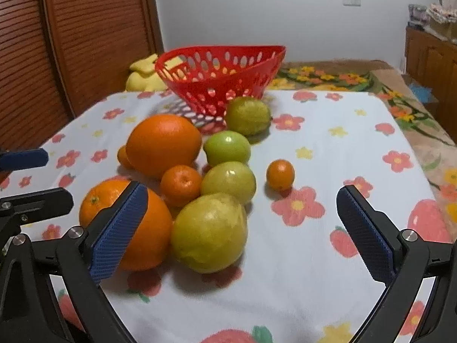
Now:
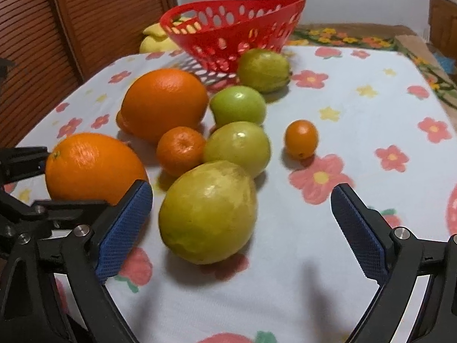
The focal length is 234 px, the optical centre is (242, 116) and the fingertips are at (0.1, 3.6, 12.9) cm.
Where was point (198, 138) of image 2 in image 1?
[196, 175]
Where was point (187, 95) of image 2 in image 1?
[186, 139]
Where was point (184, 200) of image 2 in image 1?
[194, 222]
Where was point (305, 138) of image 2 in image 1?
[283, 174]
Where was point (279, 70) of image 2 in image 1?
[261, 117]
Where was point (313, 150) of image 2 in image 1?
[291, 184]
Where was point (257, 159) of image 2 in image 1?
[246, 192]
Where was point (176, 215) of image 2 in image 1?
[187, 234]
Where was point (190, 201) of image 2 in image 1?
[198, 222]
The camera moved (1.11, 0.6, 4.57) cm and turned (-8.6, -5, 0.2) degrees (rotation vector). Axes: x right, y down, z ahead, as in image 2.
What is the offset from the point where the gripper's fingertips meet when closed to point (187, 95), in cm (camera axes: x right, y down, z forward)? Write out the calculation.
In image 1: (186, 139)
Lens distortion: small
Without the rotation = (186, 139) rotated by (8.6, 5, -0.2) degrees = (207, 104)
Shift in x = 207 − 187 = 20 px
Pixels from centre = 207 − 242 = -35 px
Depth = (focal length × move right − pixels from centre × move ahead) / shift = (234 × 1.11 − (-35) × 4.57) / 20 = (259.74 − (-159.95)) / 20 = 419.69 / 20 = 21.0 cm
Right of the camera = (x − centre x) × depth / focal length = (187 − 242) × 21.0 / 234 = -4.9 cm
Down from the camera = (y − centre y) × depth / focal length = (95 − 116) × 21.0 / 234 = -1.9 cm
Offset = (right, down, depth) − fingertips = (-4.9, -1.9, 21.0) − (0.1, 3.6, 12.9) = (-5.0, -5.5, 8.1) cm
Between the fingers? no
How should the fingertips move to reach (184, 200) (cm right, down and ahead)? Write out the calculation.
In image 1: (194, 222)
Lens distortion: large, but it mostly cancels out here
Without the rotation = (194, 222) rotated by (8.6, 5, -0.2) degrees = (217, 181)
Shift in x = 217 − 184 = 33 px
Pixels from centre = 217 − 242 = -25 px
Depth = (focal length × move right − pixels from centre × move ahead) / shift = (234 × 1.11 − (-25) × 4.57) / 33 = (259.74 − (-114.25)) / 33 = 373.99 / 33 = 11.3 cm
Right of the camera ≈ -3.0 cm
Down from the camera ≈ 4.4 cm
Offset = (right, down, depth) − fingertips = (-3.0, 4.4, 11.3) − (0.1, 3.6, 12.9) = (-3.1, 0.8, -1.6) cm
Between the fingers? maybe
